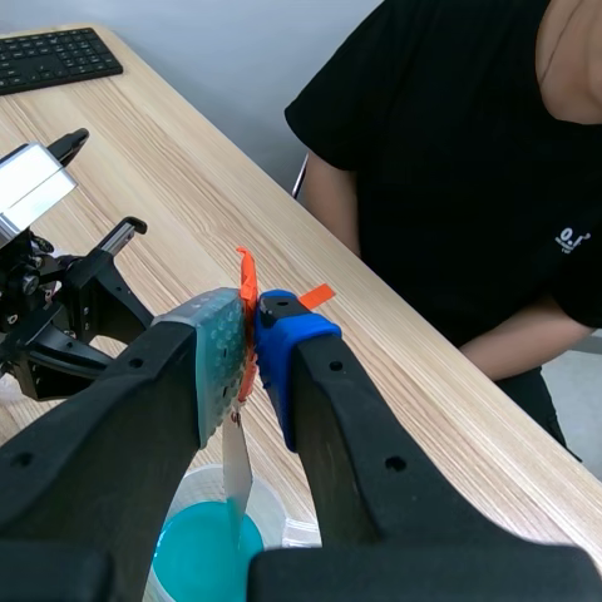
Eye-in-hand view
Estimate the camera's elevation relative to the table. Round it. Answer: 43 cm
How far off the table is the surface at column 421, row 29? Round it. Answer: 22 cm
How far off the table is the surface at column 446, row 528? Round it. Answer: 37 cm
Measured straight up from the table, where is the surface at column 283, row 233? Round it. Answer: 0 cm
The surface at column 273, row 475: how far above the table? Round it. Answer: 0 cm
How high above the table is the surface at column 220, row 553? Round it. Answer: 3 cm
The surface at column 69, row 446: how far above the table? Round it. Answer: 36 cm
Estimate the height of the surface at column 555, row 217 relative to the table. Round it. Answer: 11 cm
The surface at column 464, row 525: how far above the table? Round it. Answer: 37 cm
